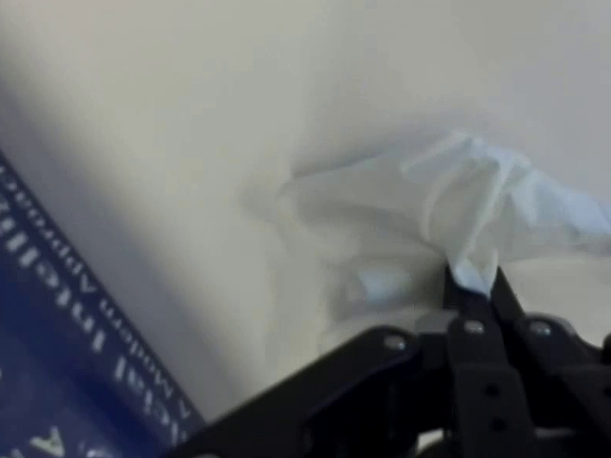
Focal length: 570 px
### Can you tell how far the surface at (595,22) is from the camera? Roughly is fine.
17 centimetres

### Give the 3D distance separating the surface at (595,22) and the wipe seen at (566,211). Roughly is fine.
6 centimetres

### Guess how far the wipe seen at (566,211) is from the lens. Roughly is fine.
15 centimetres

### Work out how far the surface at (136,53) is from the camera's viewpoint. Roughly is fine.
15 centimetres

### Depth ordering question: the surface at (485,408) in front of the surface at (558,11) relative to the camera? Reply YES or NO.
YES

